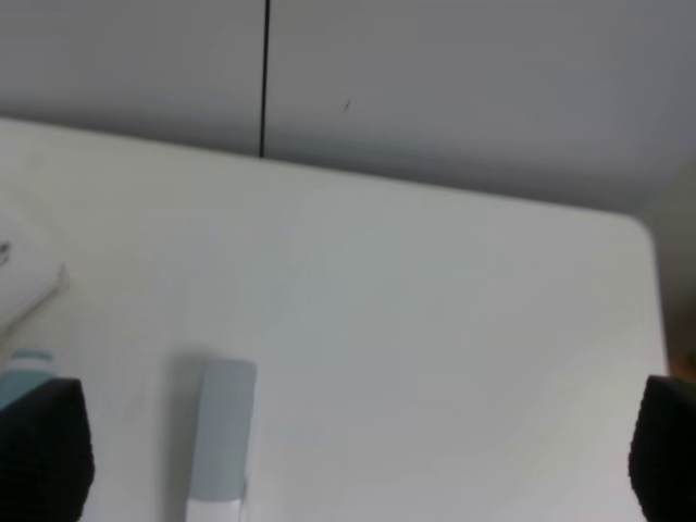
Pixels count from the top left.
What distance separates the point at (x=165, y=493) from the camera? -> That's 49 centimetres.
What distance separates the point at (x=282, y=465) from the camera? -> That's 51 centimetres.
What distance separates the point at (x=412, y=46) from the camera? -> That's 50 centimetres.
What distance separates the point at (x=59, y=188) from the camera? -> That's 58 centimetres.
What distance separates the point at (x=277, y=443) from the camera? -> That's 52 centimetres.
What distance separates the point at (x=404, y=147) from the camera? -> That's 62 centimetres.
